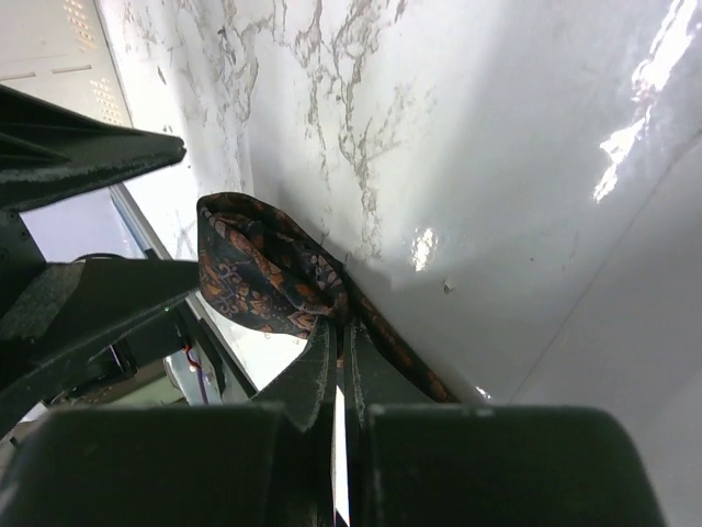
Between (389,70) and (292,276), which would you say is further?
(292,276)

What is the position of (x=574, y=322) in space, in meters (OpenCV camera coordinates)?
(0.044, 0.011, 0.082)

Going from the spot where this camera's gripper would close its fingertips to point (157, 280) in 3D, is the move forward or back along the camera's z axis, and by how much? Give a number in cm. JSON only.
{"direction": "forward", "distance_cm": 4.6}

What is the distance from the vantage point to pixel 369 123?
0.110 metres

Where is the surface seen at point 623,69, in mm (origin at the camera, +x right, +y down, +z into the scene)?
(39, -28, 60)

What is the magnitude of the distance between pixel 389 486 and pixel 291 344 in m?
0.202

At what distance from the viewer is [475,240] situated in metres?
0.095

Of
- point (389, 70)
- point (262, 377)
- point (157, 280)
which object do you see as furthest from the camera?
point (262, 377)

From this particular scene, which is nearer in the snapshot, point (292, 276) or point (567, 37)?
point (567, 37)

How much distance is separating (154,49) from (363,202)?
179 millimetres

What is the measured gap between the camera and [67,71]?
30.4cm

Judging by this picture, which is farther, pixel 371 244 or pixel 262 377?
pixel 262 377

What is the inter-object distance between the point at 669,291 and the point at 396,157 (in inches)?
2.48

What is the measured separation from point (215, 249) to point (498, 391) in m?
0.106

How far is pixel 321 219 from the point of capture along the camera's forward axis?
0.489 feet

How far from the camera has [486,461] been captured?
0.032m

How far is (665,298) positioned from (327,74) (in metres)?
0.094

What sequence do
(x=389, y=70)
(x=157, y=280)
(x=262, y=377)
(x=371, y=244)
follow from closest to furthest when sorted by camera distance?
(x=389, y=70)
(x=371, y=244)
(x=157, y=280)
(x=262, y=377)

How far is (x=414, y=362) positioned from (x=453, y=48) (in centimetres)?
8.6

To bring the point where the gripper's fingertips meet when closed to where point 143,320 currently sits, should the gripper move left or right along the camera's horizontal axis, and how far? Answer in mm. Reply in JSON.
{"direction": "left", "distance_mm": 86}

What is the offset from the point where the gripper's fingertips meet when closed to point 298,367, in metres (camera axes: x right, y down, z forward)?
(-0.009, 0.003, -0.052)

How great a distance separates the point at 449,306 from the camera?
0.365ft

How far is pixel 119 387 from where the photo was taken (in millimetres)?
427

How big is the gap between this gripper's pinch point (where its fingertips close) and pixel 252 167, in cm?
7.9

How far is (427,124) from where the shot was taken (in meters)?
0.094

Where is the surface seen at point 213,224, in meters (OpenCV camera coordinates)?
(-0.049, -0.014, 0.153)

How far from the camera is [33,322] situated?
17.5cm
